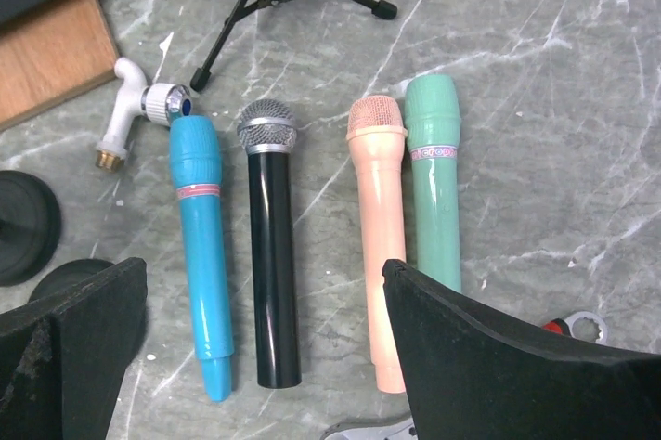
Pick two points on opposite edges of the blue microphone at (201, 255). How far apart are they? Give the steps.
Real size ≈ 23.1 cm
Opposite edges: (192, 115), (211, 398)
Size in the image = √((211 − 192)² + (398 − 115)²) = 284 px
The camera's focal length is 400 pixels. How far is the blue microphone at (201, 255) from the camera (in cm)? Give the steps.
Depth = focal length × real size ÷ size in the image = 400 × 23.1 ÷ 284 = 32.5 cm
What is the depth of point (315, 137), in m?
0.37
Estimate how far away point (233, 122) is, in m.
0.38
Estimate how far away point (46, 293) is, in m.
0.35
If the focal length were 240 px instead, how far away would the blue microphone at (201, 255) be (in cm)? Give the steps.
Depth = focal length × real size ÷ size in the image = 240 × 23.1 ÷ 284 = 19.5 cm
